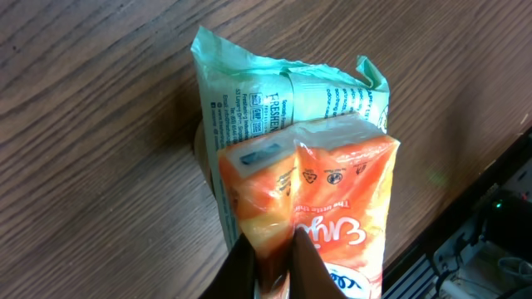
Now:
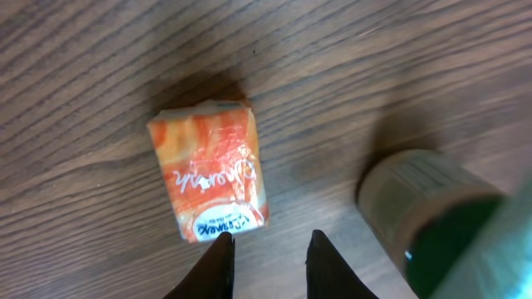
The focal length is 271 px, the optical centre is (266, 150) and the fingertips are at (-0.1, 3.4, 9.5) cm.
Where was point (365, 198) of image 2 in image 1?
[198, 148]
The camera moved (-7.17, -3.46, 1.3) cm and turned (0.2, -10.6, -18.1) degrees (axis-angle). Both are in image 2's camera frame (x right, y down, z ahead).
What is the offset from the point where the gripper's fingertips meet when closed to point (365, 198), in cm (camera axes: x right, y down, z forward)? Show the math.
Same point in image 1: (198, 148)
Lens distortion: small
Without the rotation = (198, 148) rotated by (-0.2, 10.6, 18.1) degrees = (252, 136)
Shift in x = 252 - 365 = -113 px
Pixels from centre = 252 - 266 = -14 px
Depth = (focal length · move right - pixels from centre · move ahead) / shift = (271 · (-7.17) - (-14) · 1.3) / (-113) = (-1943.07 - (-18.2)) / (-113) = -1924.87 / (-113) = 17.0 cm
Right of the camera = (x - centre x) · depth / focal length = (365 - 266) · 17.0 / 271 = 6.2 cm
Down from the camera = (y - centre y) · depth / focal length = (198 - 150) · 17.0 / 271 = 3.0 cm
Offset = (right, down, depth) - fingertips = (6.2, 3.0, 17.0) - (-0.1, 3.4, 9.5) = (6.3, -0.4, 7.5) cm
Between the fingers? no
